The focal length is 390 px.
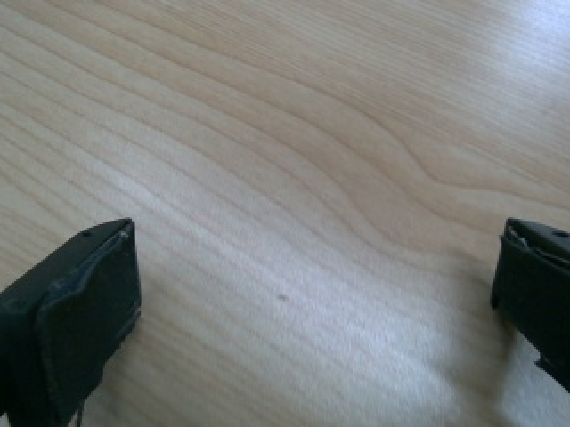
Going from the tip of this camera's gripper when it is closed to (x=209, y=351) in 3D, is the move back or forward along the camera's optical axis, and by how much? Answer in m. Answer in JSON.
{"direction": "back", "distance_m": 0.019}

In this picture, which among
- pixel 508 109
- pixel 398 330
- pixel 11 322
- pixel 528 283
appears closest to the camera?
pixel 11 322

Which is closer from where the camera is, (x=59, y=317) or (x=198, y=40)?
(x=59, y=317)

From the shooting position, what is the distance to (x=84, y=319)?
6.5 cm

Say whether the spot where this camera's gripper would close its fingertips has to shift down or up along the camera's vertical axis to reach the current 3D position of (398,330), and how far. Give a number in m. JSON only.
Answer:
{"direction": "down", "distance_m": 0.022}

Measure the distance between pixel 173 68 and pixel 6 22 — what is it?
74mm

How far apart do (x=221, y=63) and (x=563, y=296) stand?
0.121m

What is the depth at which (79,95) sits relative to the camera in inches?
5.16

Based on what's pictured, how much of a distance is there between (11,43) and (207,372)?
14.2 cm

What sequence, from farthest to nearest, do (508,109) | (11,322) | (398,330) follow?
(508,109), (398,330), (11,322)

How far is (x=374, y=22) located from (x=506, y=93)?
0.055 meters

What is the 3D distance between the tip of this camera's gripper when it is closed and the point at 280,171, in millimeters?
22

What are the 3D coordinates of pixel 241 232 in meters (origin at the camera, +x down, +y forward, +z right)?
(0.005, 0.108, -0.012)

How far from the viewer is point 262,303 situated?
0.325 feet

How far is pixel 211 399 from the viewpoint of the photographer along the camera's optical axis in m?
0.089

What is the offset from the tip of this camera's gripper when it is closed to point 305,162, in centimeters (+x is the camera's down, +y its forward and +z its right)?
(-2.2, 0.6, -0.1)

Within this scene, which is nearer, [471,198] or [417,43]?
[471,198]

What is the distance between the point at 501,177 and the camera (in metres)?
0.116

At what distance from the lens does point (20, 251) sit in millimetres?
105

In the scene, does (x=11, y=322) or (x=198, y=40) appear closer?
(x=11, y=322)

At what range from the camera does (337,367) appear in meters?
0.092

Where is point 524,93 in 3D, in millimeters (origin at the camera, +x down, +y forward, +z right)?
(-41, 131, 81)

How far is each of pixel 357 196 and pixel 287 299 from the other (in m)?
0.037

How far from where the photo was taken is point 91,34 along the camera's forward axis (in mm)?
145

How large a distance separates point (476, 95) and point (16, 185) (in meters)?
0.150

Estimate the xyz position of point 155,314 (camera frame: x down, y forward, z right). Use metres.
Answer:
(0.026, 0.098, -0.033)

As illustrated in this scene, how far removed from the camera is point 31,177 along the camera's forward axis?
116 mm
